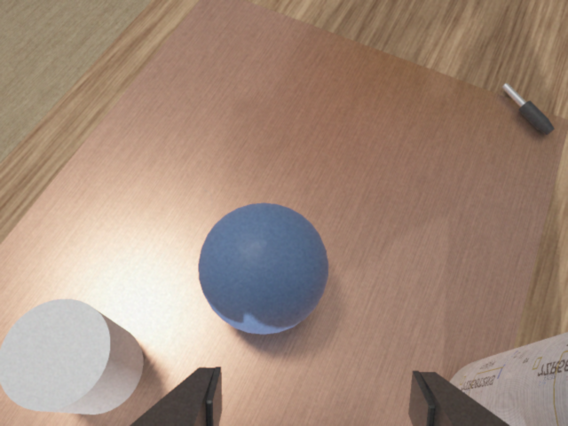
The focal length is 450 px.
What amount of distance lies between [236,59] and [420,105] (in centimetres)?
11.8

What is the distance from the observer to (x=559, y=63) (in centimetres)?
29.4

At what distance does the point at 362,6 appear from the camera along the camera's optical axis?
311 millimetres

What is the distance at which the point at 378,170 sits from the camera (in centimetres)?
25.4

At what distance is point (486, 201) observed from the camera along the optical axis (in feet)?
0.813

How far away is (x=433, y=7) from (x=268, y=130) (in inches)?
6.09

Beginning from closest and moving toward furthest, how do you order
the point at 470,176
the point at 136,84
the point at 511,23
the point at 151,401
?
the point at 151,401 < the point at 470,176 < the point at 136,84 < the point at 511,23

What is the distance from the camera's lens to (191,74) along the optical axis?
0.917ft

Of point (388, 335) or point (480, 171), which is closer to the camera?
point (388, 335)

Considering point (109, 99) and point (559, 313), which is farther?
point (109, 99)

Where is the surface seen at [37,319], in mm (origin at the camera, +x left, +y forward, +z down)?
(91, 167, 40)

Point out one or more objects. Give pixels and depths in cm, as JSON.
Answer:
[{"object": "ball", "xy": [263, 268], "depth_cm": 17.0}, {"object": "cylinder", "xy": [69, 359], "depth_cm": 16.1}, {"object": "plug", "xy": [530, 111], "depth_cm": 26.7}]

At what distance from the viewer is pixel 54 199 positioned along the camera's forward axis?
9.47 inches

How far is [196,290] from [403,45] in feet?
0.675

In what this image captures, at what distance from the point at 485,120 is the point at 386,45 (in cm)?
8.0

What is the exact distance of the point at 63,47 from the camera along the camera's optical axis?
137.4cm

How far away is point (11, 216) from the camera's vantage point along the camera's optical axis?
0.775 feet

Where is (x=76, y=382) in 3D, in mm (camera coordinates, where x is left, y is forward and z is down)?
(73, 158, 59)
